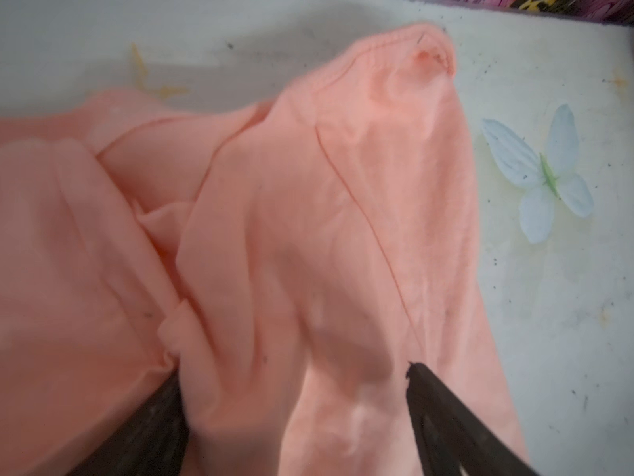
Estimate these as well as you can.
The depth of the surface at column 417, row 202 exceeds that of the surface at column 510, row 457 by three inches.
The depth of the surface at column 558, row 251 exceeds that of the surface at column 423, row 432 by four inches.
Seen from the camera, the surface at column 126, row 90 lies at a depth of four inches.
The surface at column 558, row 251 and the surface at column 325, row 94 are eight inches apart.
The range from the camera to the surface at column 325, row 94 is five inches.
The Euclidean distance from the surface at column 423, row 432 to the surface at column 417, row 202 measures four inches.
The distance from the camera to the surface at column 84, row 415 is three inches.
